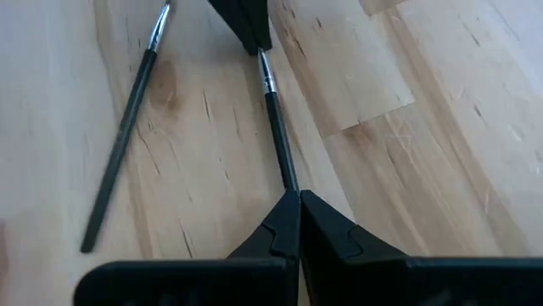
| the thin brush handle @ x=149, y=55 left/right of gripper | Left. |
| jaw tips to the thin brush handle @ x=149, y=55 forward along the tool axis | 6.1 centimetres. |
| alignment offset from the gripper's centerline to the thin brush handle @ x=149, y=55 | Left: 7.9 centimetres; up: 5.3 centimetres. |
